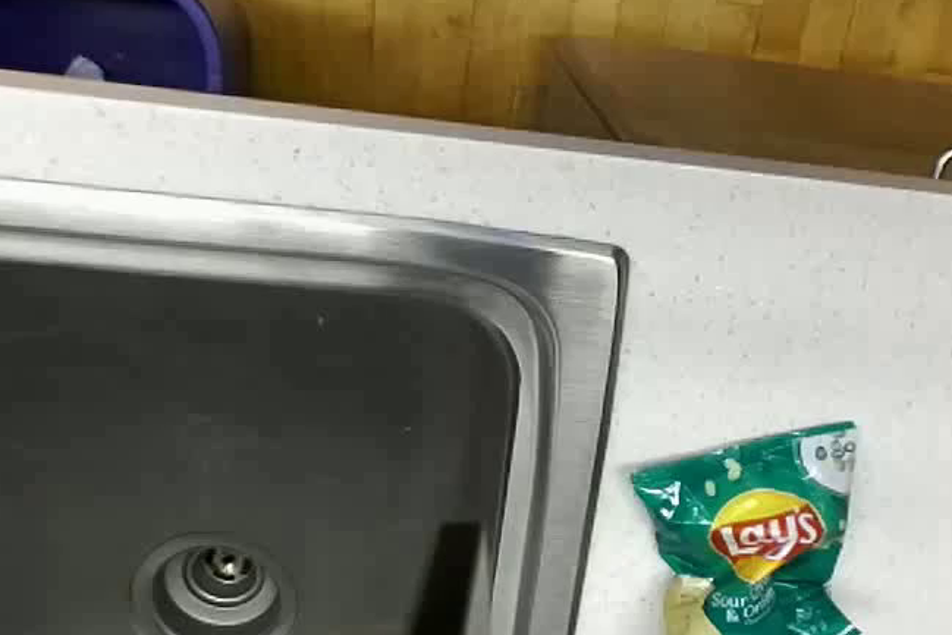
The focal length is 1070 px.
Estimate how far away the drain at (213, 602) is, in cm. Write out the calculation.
True size ≈ 10.9 cm
Opposite edges: (134, 602), (294, 602)
Size in the image = 294 - 134 = 160 px
Depth = focal length · true size / size in the image = 1070 · 10.9 / 160 = 72.9 cm
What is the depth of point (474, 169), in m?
0.50
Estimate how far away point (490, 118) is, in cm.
132.4
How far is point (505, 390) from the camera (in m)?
0.59
